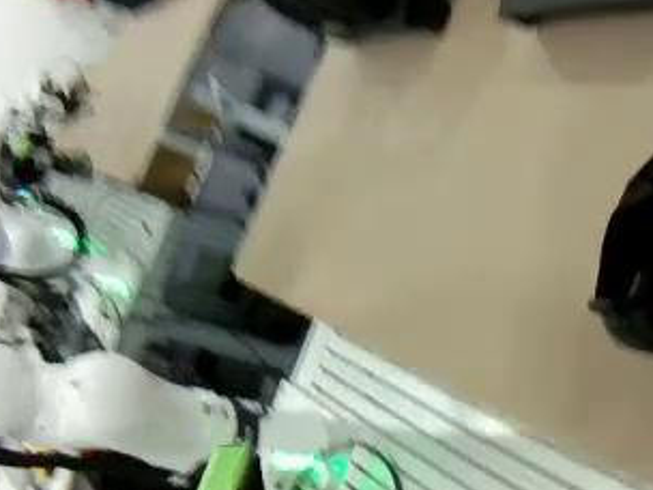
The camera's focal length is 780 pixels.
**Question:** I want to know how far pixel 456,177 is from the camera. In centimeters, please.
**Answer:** 82.4 cm

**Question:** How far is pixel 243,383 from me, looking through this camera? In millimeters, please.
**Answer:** 2235 mm

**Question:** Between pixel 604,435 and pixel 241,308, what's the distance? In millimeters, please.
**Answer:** 1963 mm

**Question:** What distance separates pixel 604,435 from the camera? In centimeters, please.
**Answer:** 55.6 cm

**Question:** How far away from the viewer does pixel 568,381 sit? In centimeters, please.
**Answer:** 60.5 cm

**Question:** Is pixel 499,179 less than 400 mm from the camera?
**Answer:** No

